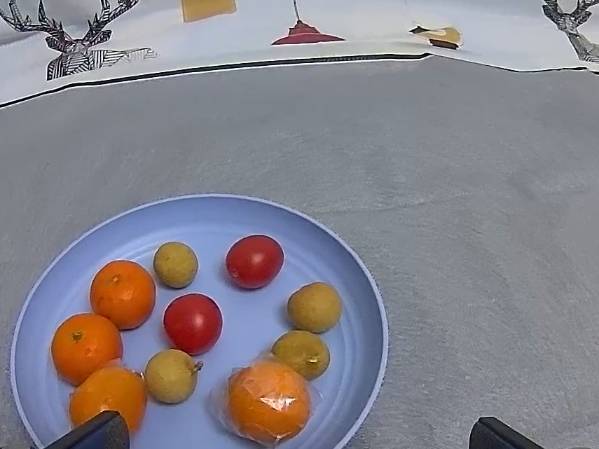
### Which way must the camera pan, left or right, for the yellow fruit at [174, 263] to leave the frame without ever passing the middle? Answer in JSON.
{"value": "right"}

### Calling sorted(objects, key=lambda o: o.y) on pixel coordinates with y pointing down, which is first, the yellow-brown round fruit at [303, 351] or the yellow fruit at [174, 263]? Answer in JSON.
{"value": "the yellow fruit"}

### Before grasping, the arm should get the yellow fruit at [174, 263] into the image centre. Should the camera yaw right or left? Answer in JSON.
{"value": "left"}

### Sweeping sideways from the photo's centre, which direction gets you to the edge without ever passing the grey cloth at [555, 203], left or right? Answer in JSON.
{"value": "left"}

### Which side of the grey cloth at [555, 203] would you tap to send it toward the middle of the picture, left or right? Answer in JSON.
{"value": "right"}

